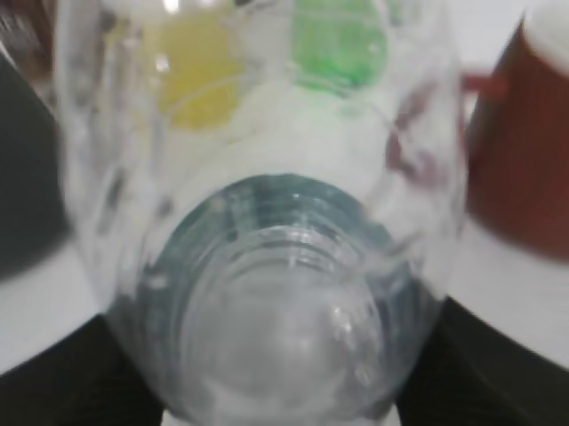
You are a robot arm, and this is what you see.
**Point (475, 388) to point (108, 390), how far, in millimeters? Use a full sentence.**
The estimated distance from point (108, 390) to point (475, 388) is 58 mm.

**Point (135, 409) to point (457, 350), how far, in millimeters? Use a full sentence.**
The estimated distance from point (457, 350) to point (135, 409) is 61 mm.

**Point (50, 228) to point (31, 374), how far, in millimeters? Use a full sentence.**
The estimated distance from point (31, 374) to point (50, 228) is 162 mm.

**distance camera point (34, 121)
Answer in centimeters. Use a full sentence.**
The z-distance from the camera to point (34, 121) is 19.3 cm.

